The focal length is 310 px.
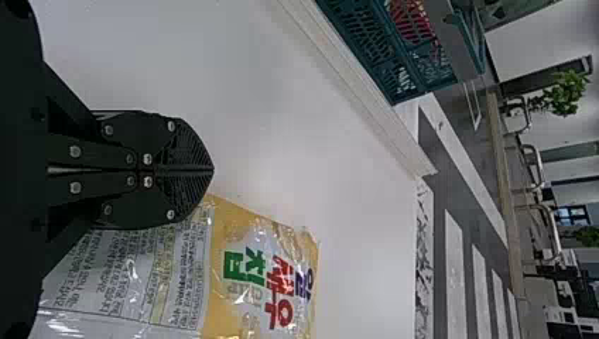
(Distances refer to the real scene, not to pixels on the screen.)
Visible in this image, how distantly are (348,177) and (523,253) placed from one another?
23.411ft

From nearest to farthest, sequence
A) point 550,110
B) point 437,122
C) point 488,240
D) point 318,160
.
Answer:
1. point 318,160
2. point 437,122
3. point 488,240
4. point 550,110

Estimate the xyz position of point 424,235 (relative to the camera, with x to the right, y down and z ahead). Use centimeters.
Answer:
(101.2, 56.5, 257.6)

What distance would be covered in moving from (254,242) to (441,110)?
404.2 centimetres

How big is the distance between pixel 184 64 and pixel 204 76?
0.062 feet

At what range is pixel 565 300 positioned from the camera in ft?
21.851

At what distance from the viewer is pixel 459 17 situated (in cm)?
42.1

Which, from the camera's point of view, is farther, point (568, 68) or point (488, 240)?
point (568, 68)

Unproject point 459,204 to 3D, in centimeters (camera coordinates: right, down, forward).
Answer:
(184.2, 42.6, 361.9)

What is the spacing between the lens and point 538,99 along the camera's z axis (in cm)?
685.8

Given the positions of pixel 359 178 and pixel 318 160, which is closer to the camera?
pixel 318 160

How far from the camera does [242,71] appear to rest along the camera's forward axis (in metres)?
0.305

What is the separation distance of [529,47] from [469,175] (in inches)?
256.85

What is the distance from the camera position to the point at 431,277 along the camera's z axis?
2518mm

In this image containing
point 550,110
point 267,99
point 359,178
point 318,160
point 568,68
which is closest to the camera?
point 267,99

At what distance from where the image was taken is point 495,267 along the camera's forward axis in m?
4.384

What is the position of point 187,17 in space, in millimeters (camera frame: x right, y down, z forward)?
(-102, -132, 266)

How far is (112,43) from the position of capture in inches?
8.41

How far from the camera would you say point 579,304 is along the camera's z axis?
708.3 centimetres

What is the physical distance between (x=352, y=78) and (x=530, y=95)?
11360 mm

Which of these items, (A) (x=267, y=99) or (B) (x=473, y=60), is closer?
(A) (x=267, y=99)

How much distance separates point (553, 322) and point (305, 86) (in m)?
8.901

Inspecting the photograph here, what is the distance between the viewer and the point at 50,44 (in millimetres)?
186
